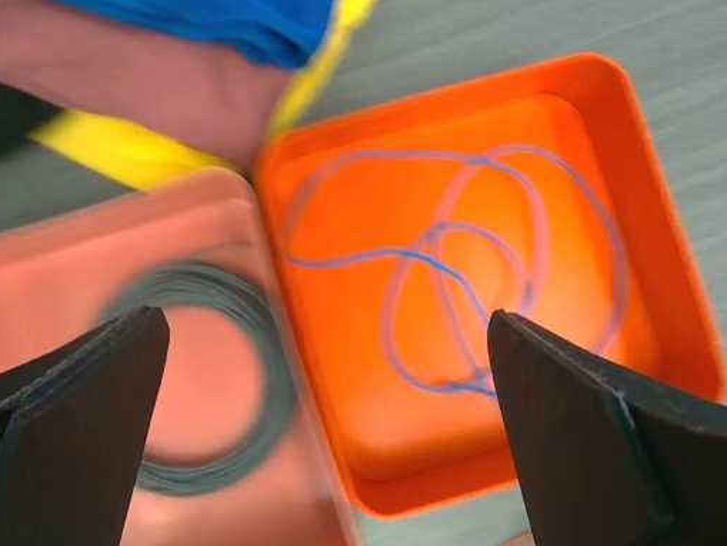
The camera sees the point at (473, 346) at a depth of 12.3 in.
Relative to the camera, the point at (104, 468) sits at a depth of 4.3 in.
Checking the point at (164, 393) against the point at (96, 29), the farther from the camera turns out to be the point at (164, 393).
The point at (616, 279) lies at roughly 12.5 in from the camera.
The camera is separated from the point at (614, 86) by 10.8 in.
